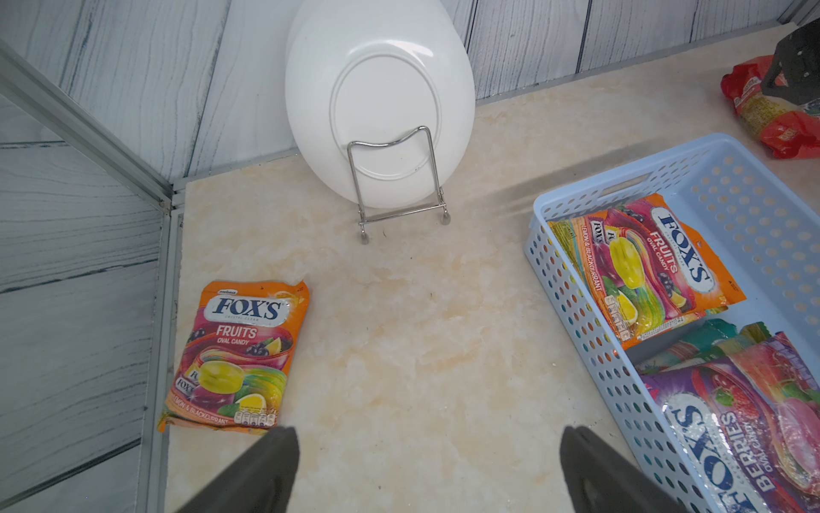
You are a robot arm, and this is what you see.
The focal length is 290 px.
Q: How far is the white plate at 377,73 displaced sideways from the gripper fingers, in cm? Number only. Count right as positive.
A: -3.9
Q: How far is the orange candy bag at 229,383 in front of your fingers, counting only the gripper's forward direction, in cm? Number only.
A: 15.5
Q: Camera distance of the white plate at 377,73, in cm? Number only.
A: 26.6
